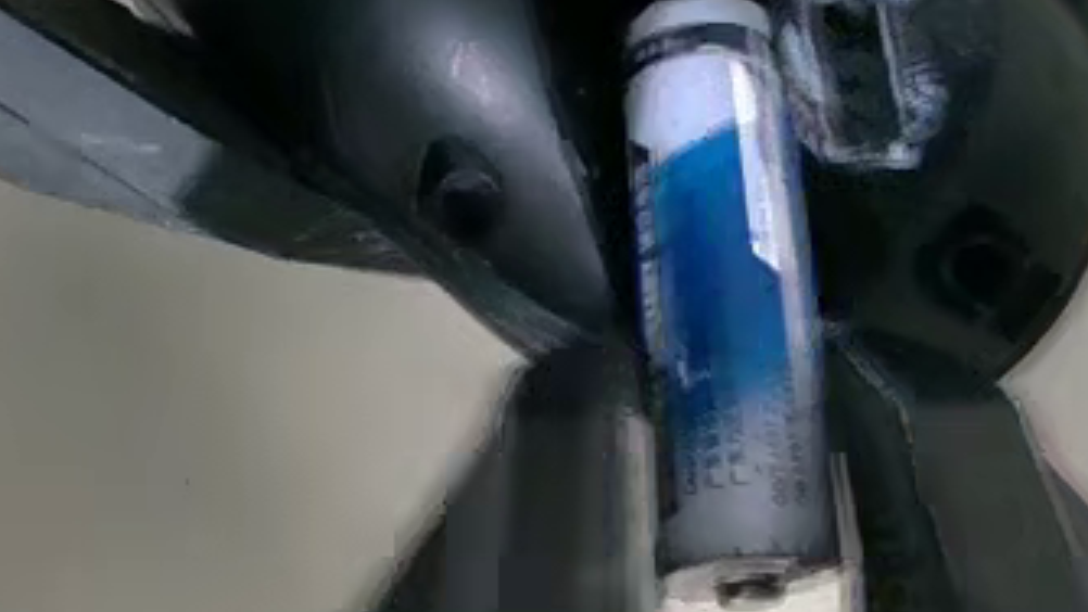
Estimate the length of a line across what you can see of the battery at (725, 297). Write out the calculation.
Real size ≈ 1.3 cm
Opposite edges: (640, 304), (812, 291)
Size in pixels = √((812 − 640)² + (304 − 291)²) = 172 px
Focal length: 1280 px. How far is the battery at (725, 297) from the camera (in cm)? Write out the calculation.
Distance = focal length × real size ÷ size in pixels = 1280 × 1.3 ÷ 172 = 9.7 cm
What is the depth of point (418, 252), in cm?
11.8
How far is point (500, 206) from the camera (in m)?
0.112
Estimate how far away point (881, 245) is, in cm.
11.1
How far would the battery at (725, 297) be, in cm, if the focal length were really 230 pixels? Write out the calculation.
Distance = focal length × real size ÷ size in pixels = 230 × 1.3 ÷ 172 = 1.7 cm
